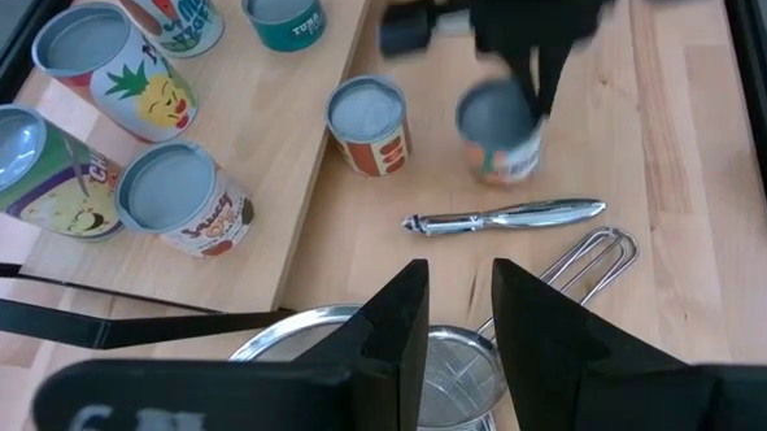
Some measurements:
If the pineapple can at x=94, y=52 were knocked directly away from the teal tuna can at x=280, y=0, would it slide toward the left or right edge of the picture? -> Left
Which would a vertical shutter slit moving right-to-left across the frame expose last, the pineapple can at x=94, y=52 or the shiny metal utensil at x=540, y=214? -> The pineapple can
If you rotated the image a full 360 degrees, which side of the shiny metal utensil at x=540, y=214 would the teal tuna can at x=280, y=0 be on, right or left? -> Left
